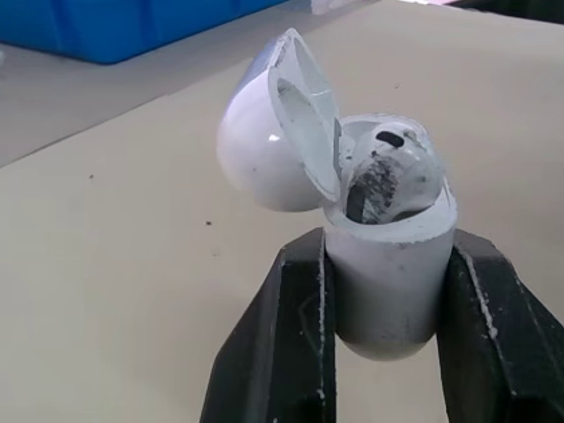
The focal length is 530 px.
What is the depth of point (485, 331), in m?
0.066
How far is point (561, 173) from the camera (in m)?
0.274
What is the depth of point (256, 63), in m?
0.080
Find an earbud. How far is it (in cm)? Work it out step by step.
Pixel: (394, 181)
Edges: (393, 122), (393, 221)
Size in pixels = 221 − 122 = 99 px
Real size ≈ 1.4 cm
Depth = focal length × real size ÷ size in pixels = 530 × 1.4 ÷ 99 = 7.5 cm
